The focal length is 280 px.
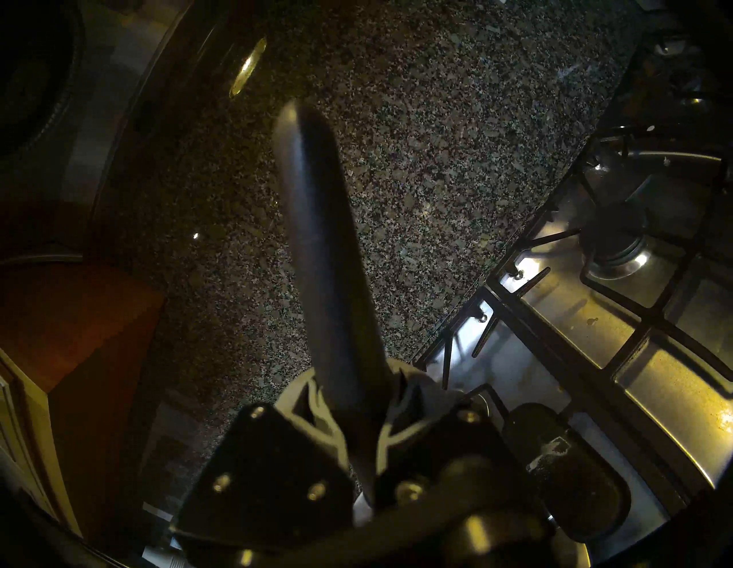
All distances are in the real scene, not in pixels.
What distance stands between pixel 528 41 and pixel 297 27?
357 millimetres

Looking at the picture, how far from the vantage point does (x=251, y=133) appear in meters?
0.391

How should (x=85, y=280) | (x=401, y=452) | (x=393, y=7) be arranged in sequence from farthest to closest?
(x=85, y=280) > (x=393, y=7) > (x=401, y=452)

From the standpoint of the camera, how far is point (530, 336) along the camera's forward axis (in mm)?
298

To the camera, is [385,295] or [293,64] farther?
[385,295]

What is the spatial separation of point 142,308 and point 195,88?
1.164 feet

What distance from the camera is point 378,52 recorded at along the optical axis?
361 millimetres

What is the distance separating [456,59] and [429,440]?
492mm

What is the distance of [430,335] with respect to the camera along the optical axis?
52.7 cm

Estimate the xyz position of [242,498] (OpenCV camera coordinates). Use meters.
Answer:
(-0.025, 0.046, 0.052)

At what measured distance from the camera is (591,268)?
28.1 cm

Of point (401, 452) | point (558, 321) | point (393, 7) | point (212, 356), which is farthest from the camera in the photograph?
point (212, 356)

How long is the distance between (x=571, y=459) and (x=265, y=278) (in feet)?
1.496

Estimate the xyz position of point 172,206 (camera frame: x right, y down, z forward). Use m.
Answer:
(-0.306, -0.122, 0.420)

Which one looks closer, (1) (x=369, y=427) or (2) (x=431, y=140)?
(1) (x=369, y=427)

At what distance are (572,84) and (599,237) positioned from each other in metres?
0.304

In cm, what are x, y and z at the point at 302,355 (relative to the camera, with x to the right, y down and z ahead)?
(-11.4, 14.2, 52.9)

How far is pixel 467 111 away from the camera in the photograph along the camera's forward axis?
0.395 meters

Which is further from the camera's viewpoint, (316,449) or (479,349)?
(479,349)

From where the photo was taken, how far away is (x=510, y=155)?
16.53 inches

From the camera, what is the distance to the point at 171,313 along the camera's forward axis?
0.485m

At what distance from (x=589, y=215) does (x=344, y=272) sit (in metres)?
0.375

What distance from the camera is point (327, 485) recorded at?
0.191 feet
